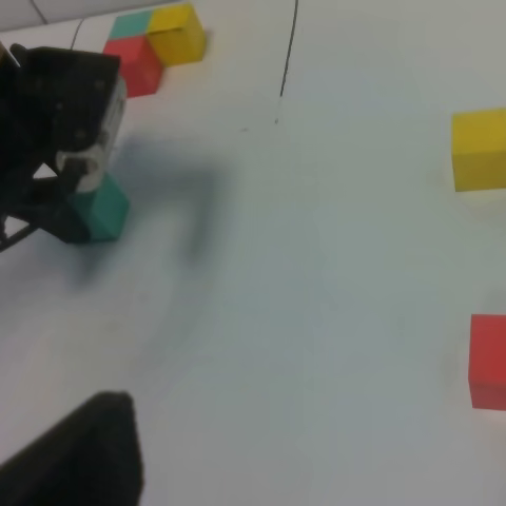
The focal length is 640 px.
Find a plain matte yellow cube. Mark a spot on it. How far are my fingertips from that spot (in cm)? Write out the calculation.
Where the fingertips would meet: pixel (352, 413), depth ≈ 12.0 cm
Plain matte yellow cube: pixel (483, 163), depth ≈ 40.3 cm
Ahead = object depth − fingertip depth = 40.3 − 12.0 = 28.3 cm
Right of the fingertips ≈ 8.8 cm
Down from the fingertips ≈ -8.6 cm
Straight-line distance = √(ahead² + right² + down²) = √(28.3² + 8.8² + (-8.6)²) = 30.9 cm
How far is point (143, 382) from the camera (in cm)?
38.3
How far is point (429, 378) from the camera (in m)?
0.353
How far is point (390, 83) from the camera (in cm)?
50.6
